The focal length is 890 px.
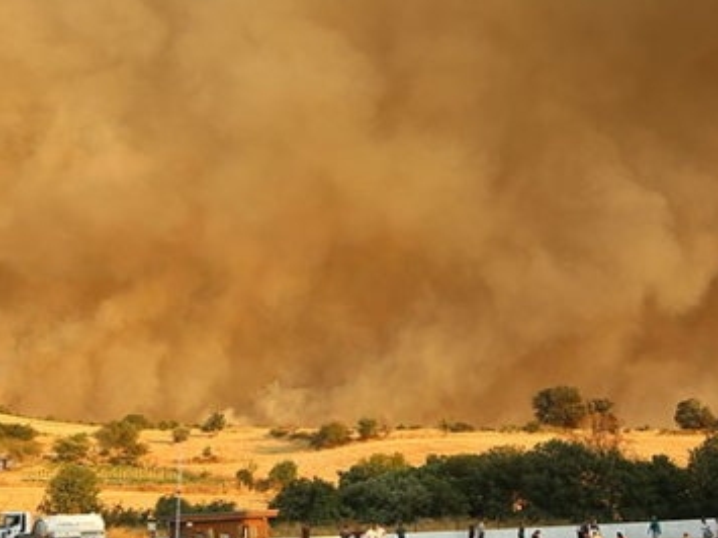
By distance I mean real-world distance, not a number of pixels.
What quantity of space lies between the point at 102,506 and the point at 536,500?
85.4ft

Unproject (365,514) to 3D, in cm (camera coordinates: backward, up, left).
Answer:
(-5031, -1361, -15)

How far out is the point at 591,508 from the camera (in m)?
50.7

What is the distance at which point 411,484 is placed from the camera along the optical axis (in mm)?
52020

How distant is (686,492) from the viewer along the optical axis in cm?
5254

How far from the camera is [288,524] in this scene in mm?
50209

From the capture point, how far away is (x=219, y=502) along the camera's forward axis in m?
54.5

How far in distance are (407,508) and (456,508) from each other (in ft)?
11.1

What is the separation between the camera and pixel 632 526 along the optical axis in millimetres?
45677

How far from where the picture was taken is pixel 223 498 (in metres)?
59.4

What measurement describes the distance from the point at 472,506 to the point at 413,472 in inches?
164

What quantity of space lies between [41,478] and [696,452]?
45307 mm

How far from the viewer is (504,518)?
169 ft

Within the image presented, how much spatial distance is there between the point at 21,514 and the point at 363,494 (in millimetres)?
18843

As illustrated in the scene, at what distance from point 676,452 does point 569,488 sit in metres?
32.4

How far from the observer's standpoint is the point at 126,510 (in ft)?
178

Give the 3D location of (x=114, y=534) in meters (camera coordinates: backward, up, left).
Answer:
(-46.79, -14.15, 13.08)

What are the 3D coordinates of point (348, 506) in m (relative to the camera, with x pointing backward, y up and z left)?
(-51.01, -13.38, 0.75)
